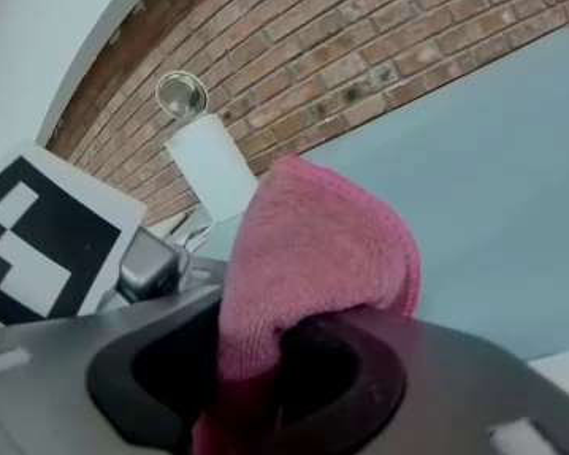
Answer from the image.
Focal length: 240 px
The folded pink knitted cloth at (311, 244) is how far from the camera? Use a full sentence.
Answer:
The camera sees the folded pink knitted cloth at (311, 244) at a depth of 93 millimetres.
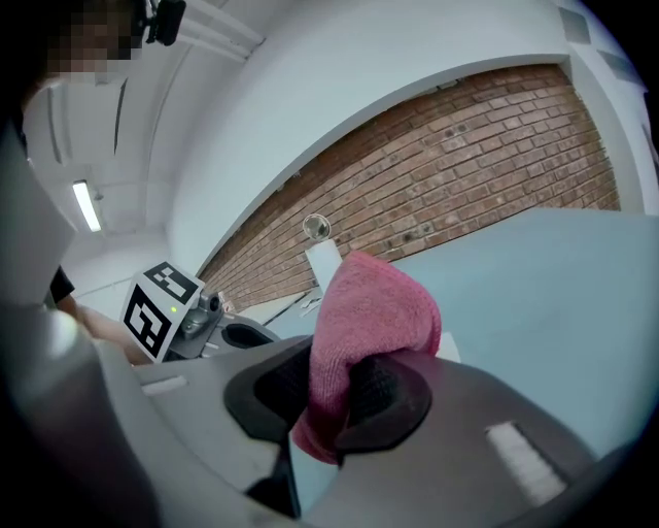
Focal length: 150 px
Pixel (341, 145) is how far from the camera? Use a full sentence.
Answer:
The camera sees pixel (341, 145) at a depth of 689 millimetres.
